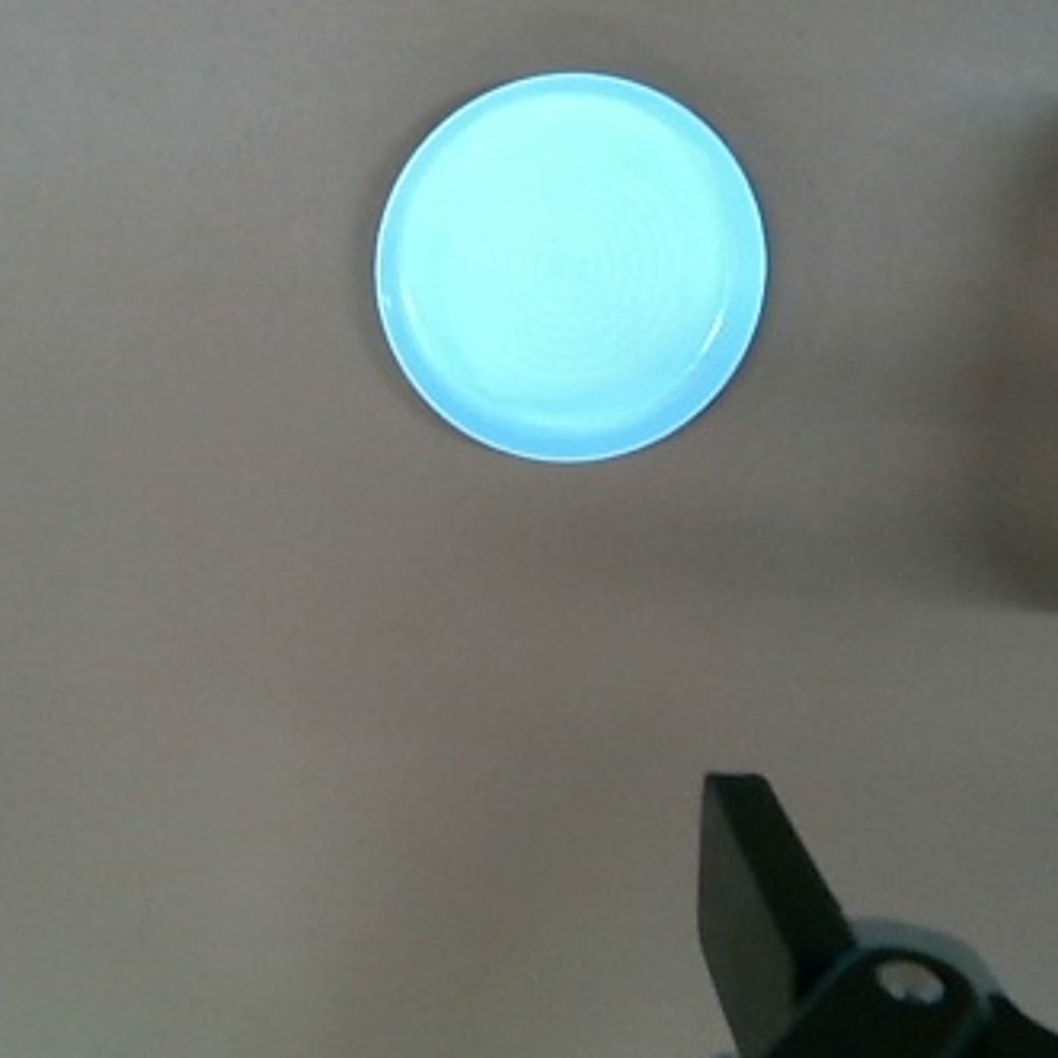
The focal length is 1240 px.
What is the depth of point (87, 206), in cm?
61.5
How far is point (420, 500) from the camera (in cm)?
63.1
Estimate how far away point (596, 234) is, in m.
0.602
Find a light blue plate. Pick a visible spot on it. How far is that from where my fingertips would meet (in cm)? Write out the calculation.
Where the fingertips would meet: at (335, 843), depth ≈ 16.4 cm
Light blue plate: at (570, 250), depth ≈ 60.3 cm
Forward = object depth - fingertip depth = 60.3 - 16.4 = 43.9 cm
Right of the fingertips ≈ 8.7 cm
Down from the fingertips ≈ -12.3 cm
Straight-line distance = sqrt(forward^2 + right^2 + down^2) = sqrt(43.9^2 + 8.7^2 + (-12.3)^2) = 46.4 cm
